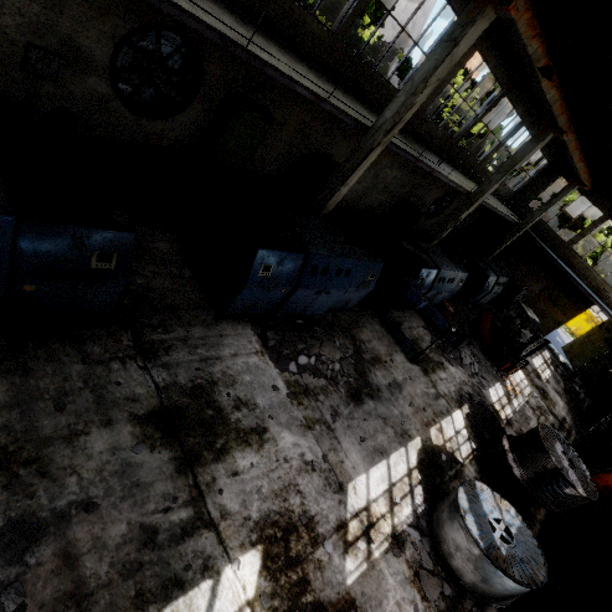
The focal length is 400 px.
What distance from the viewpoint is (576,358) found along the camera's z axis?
2768 centimetres

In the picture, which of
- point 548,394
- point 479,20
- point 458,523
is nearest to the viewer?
point 458,523

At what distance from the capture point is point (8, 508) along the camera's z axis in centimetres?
422

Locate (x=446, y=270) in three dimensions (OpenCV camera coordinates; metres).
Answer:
(5.36, -1.35, 15.37)

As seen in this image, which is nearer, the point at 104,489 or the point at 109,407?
the point at 104,489

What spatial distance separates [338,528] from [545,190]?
95.0 ft

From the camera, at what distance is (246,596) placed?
203 inches

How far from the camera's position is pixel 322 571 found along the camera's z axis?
6.07 metres

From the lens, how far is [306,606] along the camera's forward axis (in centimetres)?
557

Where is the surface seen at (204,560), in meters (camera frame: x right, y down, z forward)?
(-1.34, 3.35, 5.12)

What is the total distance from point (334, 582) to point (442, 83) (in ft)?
52.4

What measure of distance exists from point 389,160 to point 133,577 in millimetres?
16628

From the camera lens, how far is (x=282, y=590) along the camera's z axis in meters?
5.51

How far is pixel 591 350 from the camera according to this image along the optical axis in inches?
1067

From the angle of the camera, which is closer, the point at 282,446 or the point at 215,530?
the point at 215,530

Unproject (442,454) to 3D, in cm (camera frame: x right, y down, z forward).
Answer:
(353, 387, 1028)

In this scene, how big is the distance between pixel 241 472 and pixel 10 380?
3.51 metres

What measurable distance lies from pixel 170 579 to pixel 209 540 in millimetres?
676

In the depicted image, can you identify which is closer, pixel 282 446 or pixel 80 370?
pixel 80 370

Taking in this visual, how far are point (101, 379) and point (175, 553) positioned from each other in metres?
2.64

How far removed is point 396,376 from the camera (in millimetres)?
11493

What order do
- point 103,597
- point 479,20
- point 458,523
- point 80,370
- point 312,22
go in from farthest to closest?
point 312,22 → point 479,20 → point 458,523 → point 80,370 → point 103,597

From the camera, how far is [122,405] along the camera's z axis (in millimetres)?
5791
